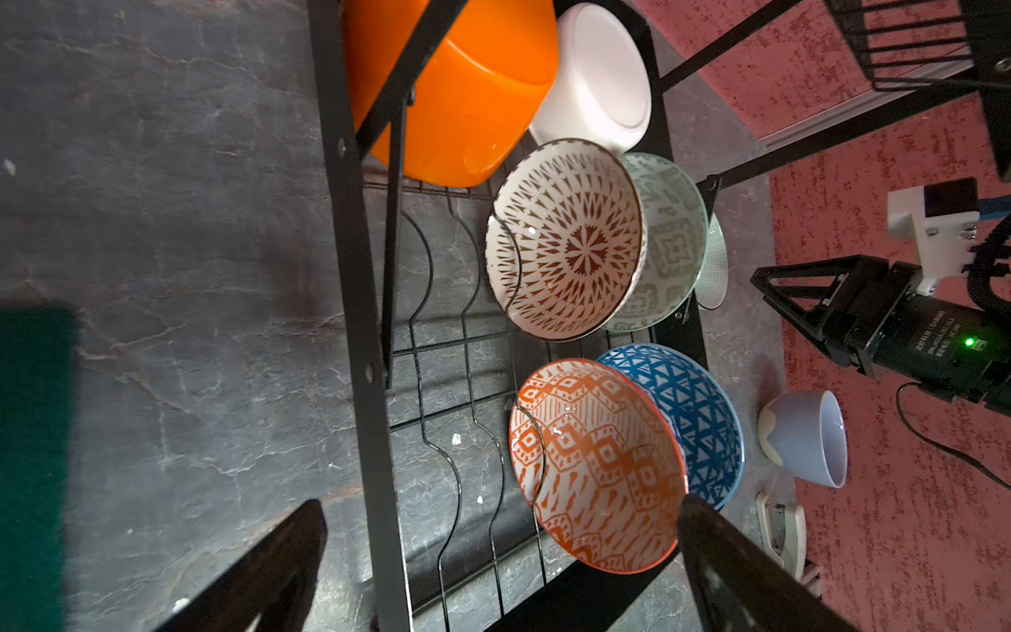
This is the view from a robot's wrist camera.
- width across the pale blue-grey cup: 12.7 centimetres.
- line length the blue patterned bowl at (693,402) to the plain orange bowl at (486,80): 21.6 centimetres.
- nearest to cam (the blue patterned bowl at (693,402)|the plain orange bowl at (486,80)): The plain orange bowl.
